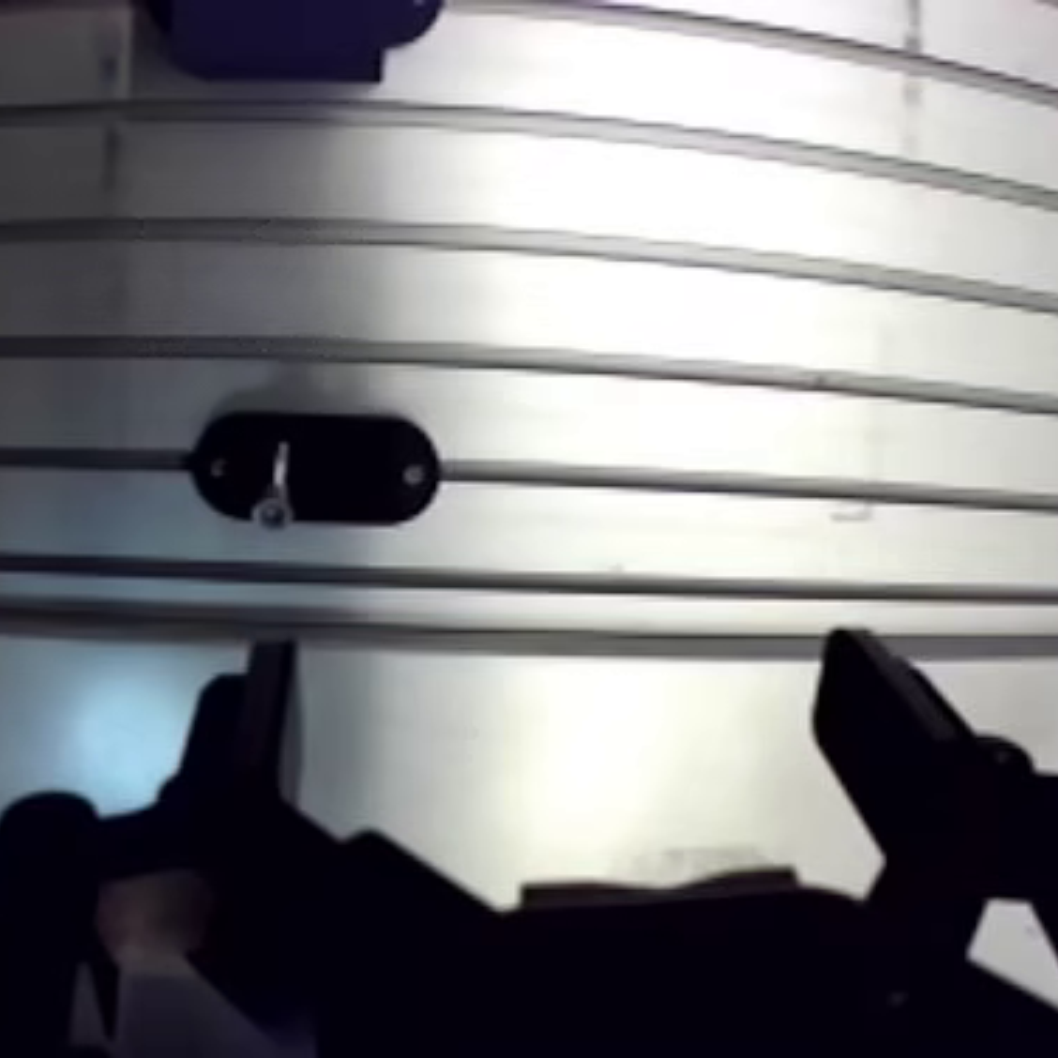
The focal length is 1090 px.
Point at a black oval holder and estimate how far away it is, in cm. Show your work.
Pixel: (370, 471)
Edges: (187, 468), (440, 468)
Apparent size = 440 - 187 = 253 px
Real size ≈ 10.7 cm
Distance from the camera = focal length × real size / apparent size = 1090 × 10.7 / 253 = 46.1 cm
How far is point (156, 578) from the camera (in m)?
0.481
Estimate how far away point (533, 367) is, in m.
0.454
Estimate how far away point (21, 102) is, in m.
0.409
